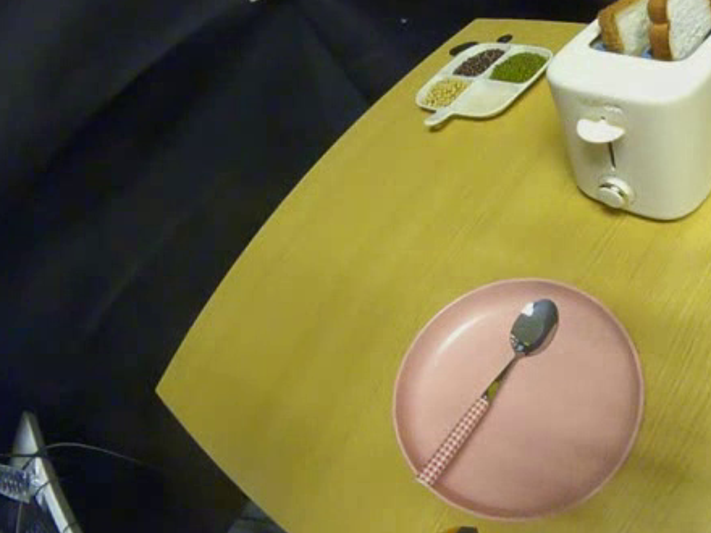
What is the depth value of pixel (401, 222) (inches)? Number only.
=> 22.4
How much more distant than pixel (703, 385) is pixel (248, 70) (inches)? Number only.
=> 25.0
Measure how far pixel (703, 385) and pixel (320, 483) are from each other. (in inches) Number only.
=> 13.3
